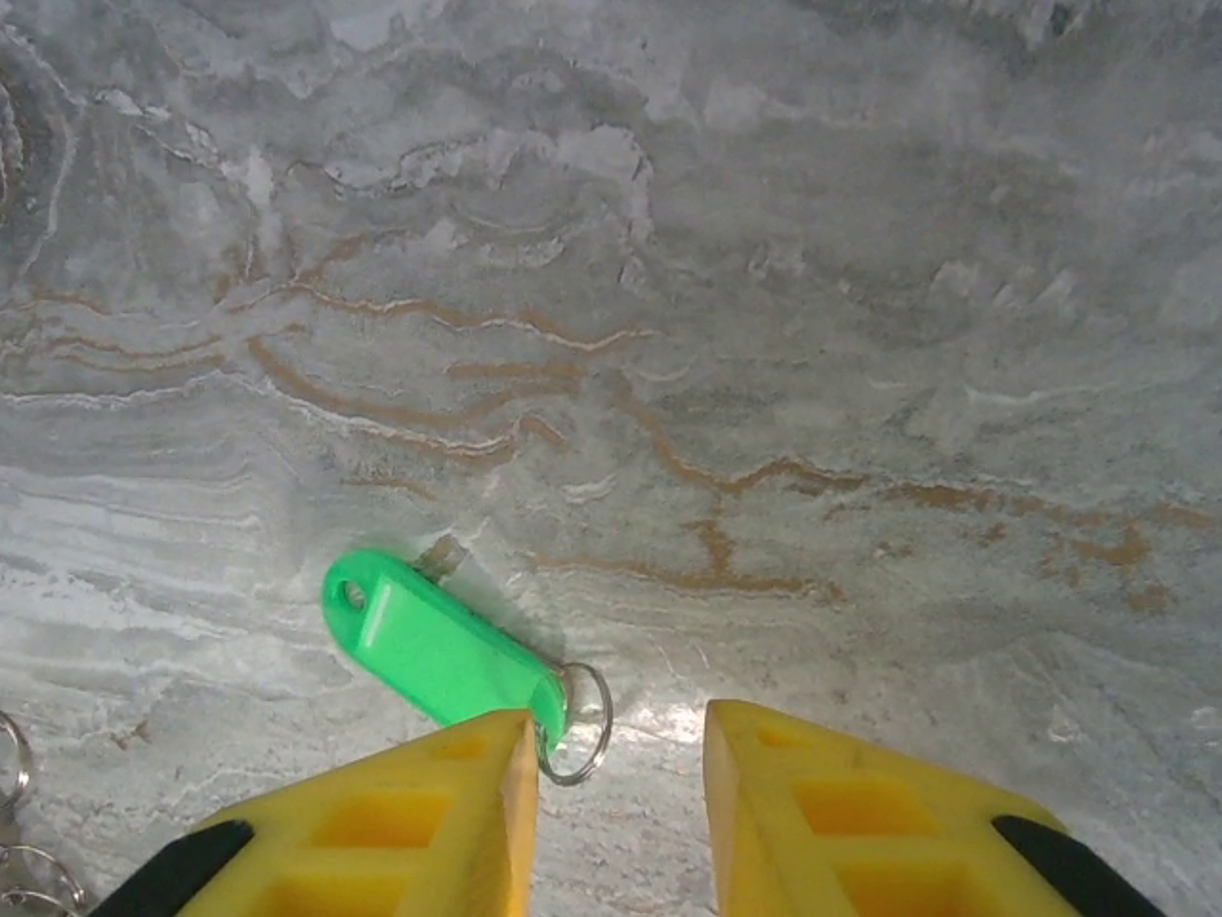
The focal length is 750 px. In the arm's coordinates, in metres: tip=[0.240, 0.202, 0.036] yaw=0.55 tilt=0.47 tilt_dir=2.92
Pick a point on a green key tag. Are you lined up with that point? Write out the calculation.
Green key tag: pixel (443, 650)
Going straight down, the gripper lands at: (670, 674)
Offset right in the image ≈ -0.036 m
Offset up in the image ≈ 0.002 m
Image right, in the arm's axes = (cos(yaw), sin(yaw)) = (cos(0.55), sin(0.55)) = (0.853, 0.523)
Image up, in the arm's axes = (-sin(yaw), cos(yaw)) = (-0.523, 0.853)
Move = offset right * image right + offset up * image up = -0.036 * (0.853, 0.523) + 0.002 * (-0.523, 0.853) = (-0.032, -0.017) m
Target = tip + move = (0.240, 0.202) + (-0.032, -0.017) = (0.208, 0.185) m
Length of the move = sqrt((-0.032)^2 + (-0.017)^2) = 0.036 m
Lined up (within 0.02 m)? 0.036 >= 0.02, so no
